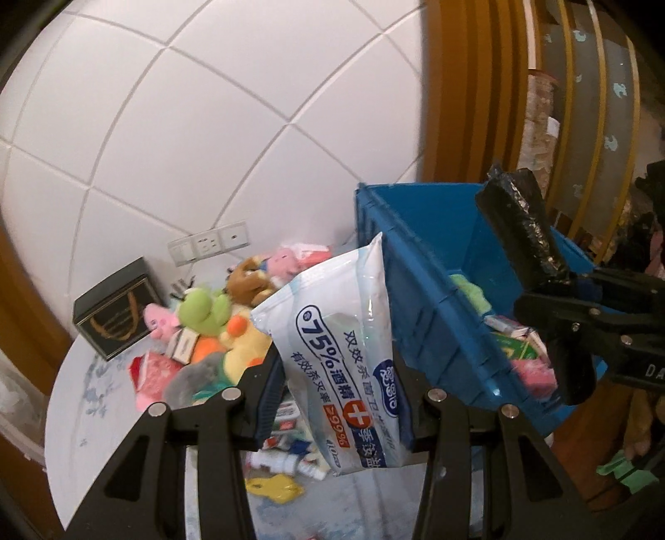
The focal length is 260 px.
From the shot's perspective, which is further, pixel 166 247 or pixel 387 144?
pixel 387 144

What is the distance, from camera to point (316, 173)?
0.70 metres

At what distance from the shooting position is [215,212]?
64.4 centimetres

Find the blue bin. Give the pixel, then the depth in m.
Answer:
(424, 291), 0.314 m

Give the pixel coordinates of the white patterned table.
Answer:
(83,399)

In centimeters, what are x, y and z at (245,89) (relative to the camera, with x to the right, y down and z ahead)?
(-22.4, -47.6, 47.5)

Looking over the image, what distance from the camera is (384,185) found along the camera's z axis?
56.6cm

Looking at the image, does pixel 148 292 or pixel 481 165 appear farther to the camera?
pixel 481 165

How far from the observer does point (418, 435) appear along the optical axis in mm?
63

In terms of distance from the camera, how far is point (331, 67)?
0.51 m

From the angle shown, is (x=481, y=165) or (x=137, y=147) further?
(x=481, y=165)

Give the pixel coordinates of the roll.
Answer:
(522, 229)

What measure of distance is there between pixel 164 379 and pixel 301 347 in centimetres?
45.7

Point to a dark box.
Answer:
(114, 312)

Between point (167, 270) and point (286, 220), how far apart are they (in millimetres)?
409

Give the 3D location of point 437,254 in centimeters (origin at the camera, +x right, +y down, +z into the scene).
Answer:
(31.0, -7.9, 72.6)

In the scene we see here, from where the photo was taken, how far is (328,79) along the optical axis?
534mm

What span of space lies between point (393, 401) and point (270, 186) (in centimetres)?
69.3

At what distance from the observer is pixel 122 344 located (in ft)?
1.71

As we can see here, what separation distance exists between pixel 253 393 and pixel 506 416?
0.284ft

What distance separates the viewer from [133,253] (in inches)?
22.80
